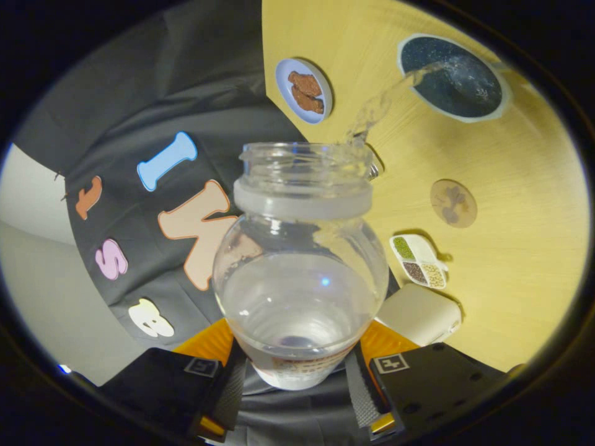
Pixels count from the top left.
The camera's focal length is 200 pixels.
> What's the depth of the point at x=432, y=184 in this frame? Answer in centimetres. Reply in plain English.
Around 27.7 centimetres.
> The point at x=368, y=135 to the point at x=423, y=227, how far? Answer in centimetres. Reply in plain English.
Somewhere around 23.8 centimetres.
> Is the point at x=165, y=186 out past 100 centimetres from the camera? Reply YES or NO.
NO
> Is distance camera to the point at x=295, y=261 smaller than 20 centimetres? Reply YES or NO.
YES
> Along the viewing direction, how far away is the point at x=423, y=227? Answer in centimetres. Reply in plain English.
Around 36.0 centimetres.
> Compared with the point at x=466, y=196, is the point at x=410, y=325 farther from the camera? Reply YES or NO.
YES
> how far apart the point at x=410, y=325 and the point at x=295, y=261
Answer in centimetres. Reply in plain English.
I get 40.7 centimetres.
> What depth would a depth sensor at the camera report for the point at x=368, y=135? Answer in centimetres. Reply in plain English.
34.6 centimetres from the camera.
